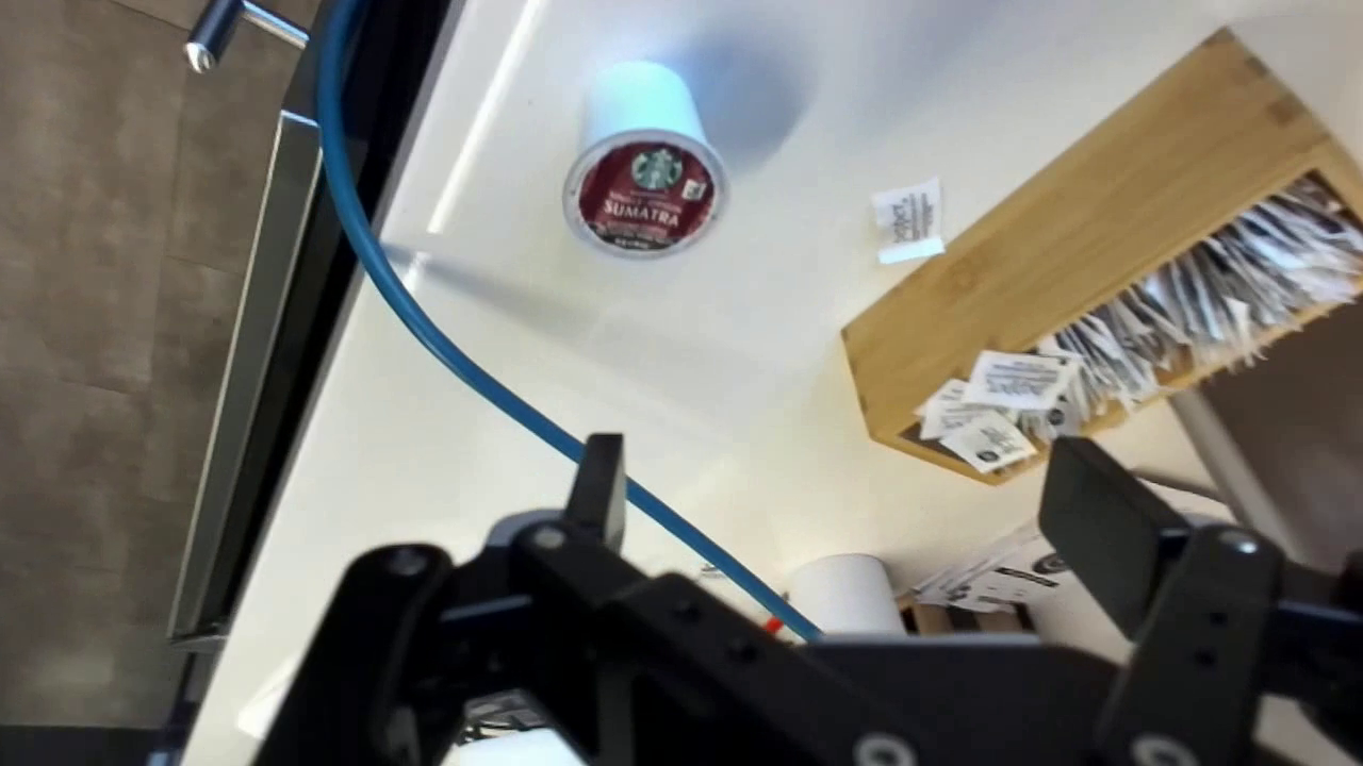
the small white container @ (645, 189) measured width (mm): 40
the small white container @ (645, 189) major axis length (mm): 57
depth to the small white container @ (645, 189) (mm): 213
